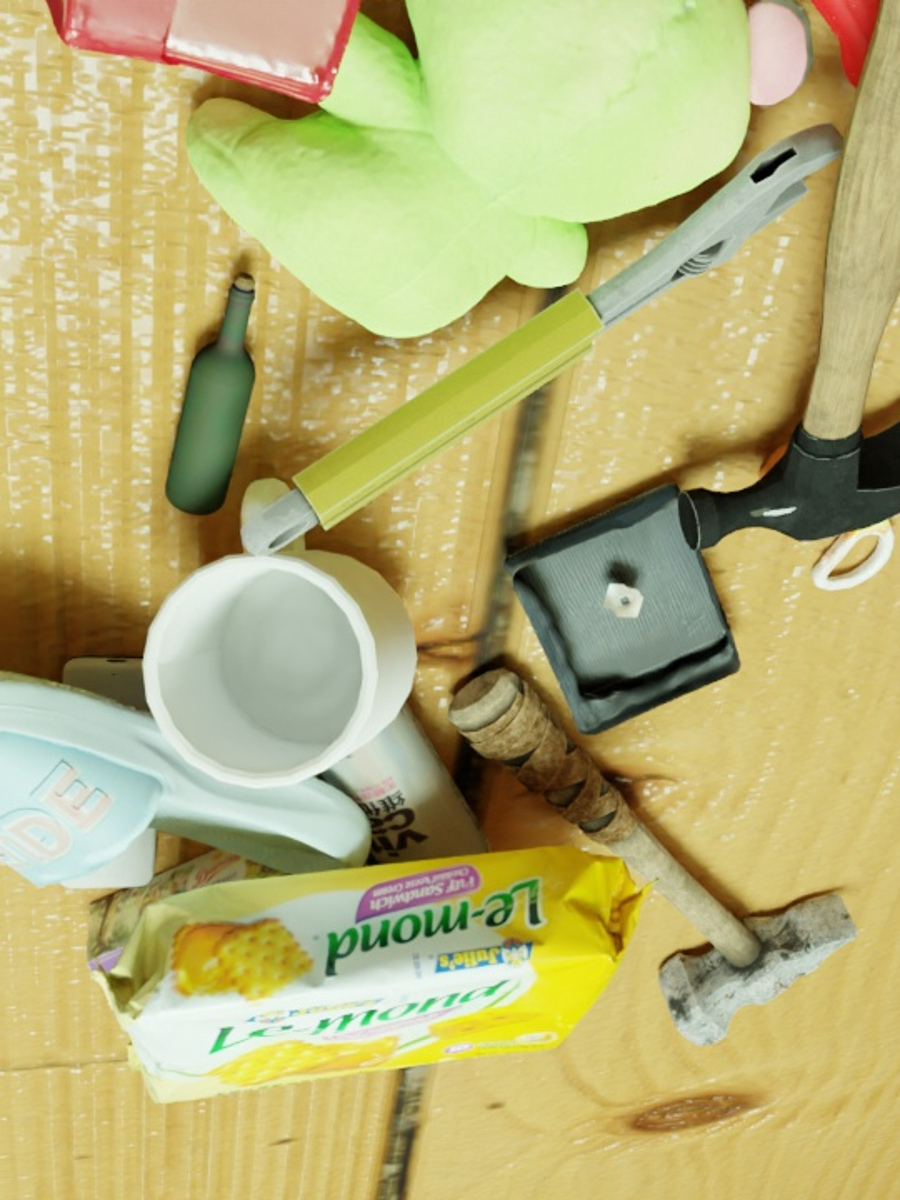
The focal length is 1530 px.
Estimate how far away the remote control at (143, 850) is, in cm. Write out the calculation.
Edge pixels: (106, 657), (111, 890)
True size parallel to the image plane ≈ 11.1 cm
Apparent size = √((111 − 106)² + (890 − 657)²) = 233 px
Depth = focal length × true size / apparent size = 1530 × 11.1 / 233 = 72.9 cm
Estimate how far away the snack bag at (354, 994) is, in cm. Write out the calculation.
Edge pixels: (94, 980), (643, 902)
True size parallel to the image plane ≈ 26.3 cm
Apparent size = √((643 − 94)² + (980 − 902)²) = 555 px
Depth = focal length × true size / apparent size = 1530 × 26.3 / 555 = 72.5 cm
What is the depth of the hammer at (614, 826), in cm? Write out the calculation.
Edge pixels: (505, 668), (754, 1005)
True size parallel to the image plane ≈ 22.8 cm
Apparent size = √((754 − 505)² + (1005 − 668)²) = 419 px
Depth = focal length × true size / apparent size = 1530 × 22.8 / 419 = 83.3 cm
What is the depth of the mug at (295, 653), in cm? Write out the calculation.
Edge pixels: (143, 667), (416, 667)
True size parallel to the image plane ≈ 11.3 cm
Apparent size = 416 − 143 = 273 px
Depth = focal length × true size / apparent size = 1530 × 11.3 / 273 = 63.3 cm
